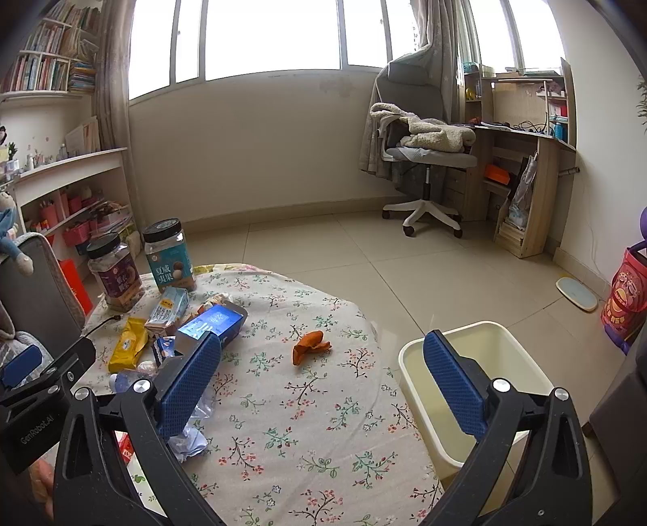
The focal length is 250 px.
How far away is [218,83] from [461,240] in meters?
1.824

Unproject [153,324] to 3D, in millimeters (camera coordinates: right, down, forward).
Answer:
(-304, 107, 360)

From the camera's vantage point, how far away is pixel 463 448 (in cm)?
30.1

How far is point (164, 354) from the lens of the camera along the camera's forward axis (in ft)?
0.964

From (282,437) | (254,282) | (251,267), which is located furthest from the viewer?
(251,267)

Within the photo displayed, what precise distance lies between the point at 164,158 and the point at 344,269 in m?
1.396

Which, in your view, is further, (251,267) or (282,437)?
(251,267)

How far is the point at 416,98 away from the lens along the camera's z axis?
1.337 m

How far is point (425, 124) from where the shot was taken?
3.712 ft

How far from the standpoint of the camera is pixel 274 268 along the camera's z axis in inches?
44.82

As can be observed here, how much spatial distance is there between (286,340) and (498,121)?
208.6cm

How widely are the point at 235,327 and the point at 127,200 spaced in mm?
1603

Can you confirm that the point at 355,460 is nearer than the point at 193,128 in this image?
Yes

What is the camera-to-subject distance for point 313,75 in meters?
1.304

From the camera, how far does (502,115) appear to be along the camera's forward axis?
1.265m

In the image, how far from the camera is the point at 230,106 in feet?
4.242

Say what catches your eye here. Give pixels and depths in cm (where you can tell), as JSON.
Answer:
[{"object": "cream bin", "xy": [509, 361], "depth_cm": 32.2}, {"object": "office chair", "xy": [425, 162]}]

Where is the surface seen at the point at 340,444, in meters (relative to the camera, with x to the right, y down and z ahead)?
(0.019, 0.201, 0.228)
